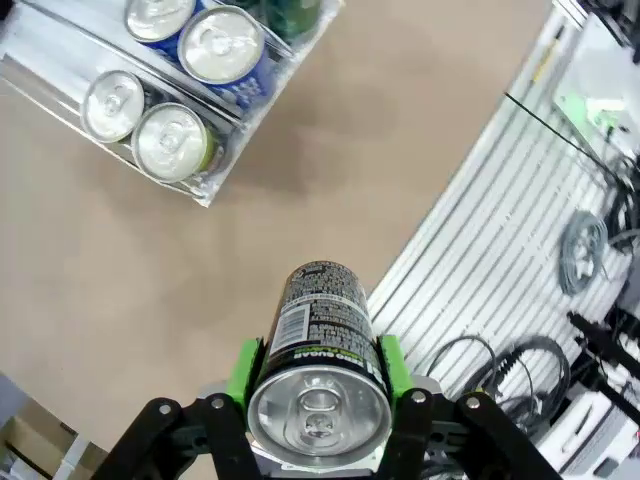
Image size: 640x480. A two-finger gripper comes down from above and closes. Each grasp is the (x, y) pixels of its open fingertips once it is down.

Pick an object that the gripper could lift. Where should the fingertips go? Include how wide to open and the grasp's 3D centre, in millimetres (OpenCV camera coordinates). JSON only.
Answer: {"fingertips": [[133, 165], [177, 88]], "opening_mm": 66, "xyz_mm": [-123, -85, 236]}

